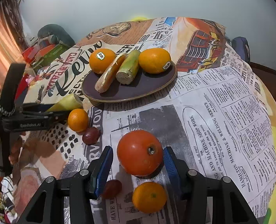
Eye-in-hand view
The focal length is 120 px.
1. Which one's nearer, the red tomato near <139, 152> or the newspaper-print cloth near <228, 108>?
the red tomato
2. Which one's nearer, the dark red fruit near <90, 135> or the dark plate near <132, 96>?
the dark red fruit
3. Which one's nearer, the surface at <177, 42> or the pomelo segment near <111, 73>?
the pomelo segment near <111, 73>
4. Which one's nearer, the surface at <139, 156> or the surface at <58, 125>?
the surface at <139, 156>
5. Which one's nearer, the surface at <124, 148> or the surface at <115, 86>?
the surface at <124, 148>
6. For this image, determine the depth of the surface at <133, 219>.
around 91mm
